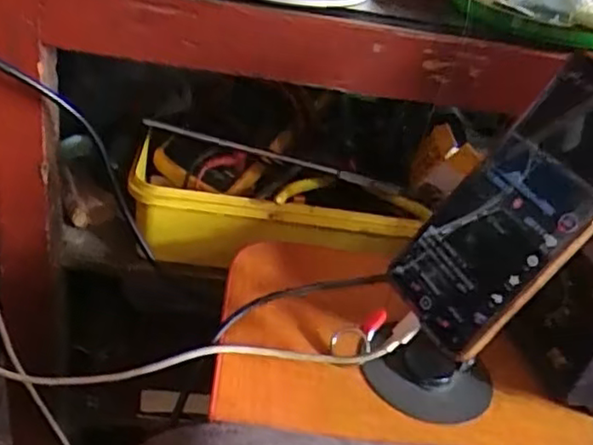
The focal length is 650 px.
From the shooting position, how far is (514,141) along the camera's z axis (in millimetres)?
370

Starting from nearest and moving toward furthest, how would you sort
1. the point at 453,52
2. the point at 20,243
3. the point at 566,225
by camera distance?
the point at 566,225 < the point at 453,52 < the point at 20,243

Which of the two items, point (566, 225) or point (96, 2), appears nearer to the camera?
point (566, 225)

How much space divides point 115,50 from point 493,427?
33.3 cm

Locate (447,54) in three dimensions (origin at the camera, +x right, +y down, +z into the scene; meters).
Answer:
(0.101, -0.113, 0.433)

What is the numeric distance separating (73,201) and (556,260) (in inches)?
15.41

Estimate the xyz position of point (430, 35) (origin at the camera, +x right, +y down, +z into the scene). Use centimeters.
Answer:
(9.0, -12.6, 43.3)

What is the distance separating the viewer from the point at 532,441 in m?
0.384

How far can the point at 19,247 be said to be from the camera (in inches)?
19.99

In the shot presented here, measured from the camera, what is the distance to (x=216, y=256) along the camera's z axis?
0.546 meters

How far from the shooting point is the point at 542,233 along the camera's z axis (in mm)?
335

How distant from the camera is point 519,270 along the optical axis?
1.116 ft

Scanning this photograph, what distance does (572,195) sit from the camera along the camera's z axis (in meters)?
0.329

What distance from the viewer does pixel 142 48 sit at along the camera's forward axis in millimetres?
418

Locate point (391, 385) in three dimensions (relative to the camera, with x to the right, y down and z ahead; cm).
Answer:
(5.7, 9.9, 40.3)

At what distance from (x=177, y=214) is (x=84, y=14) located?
0.177 metres

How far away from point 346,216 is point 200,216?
0.119 m

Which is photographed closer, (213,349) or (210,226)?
(213,349)

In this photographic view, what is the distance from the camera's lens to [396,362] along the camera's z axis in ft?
1.336

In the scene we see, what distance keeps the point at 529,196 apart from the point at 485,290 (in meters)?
0.054

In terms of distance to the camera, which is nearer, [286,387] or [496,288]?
[496,288]

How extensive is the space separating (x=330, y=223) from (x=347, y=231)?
17mm

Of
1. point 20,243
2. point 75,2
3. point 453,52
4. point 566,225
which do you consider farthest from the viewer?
point 20,243
